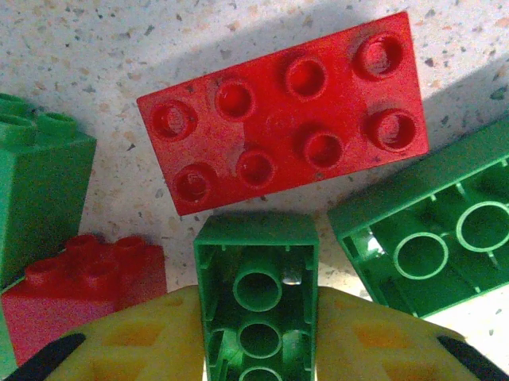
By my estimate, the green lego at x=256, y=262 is 8.2 centimeters from the camera.
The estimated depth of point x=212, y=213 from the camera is 10.0 centimeters.
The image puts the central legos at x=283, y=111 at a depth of 7.1 centimeters.
